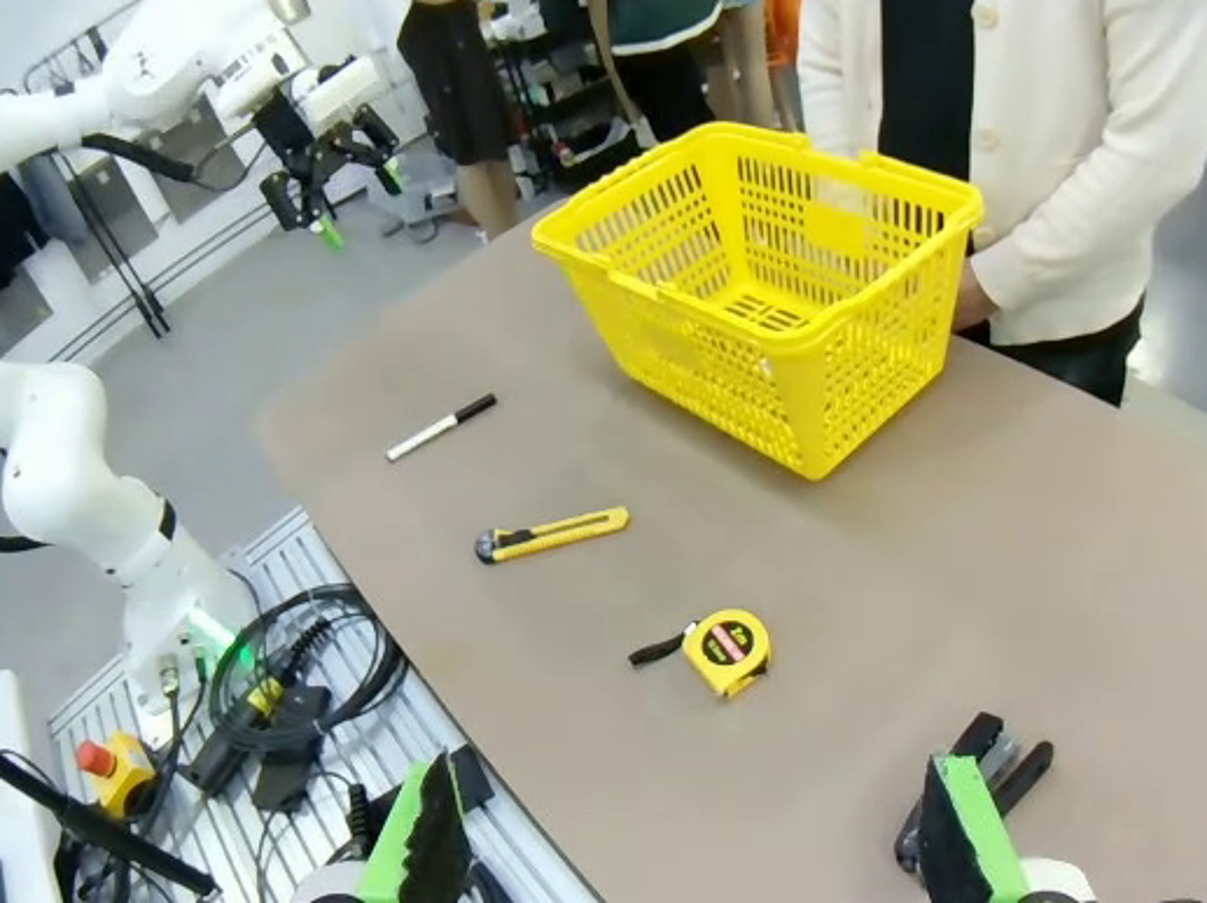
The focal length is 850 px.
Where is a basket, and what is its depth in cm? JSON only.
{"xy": [764, 283], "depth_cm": 91.8}
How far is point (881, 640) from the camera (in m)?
0.608
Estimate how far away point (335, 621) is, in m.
0.942
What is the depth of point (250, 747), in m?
0.809
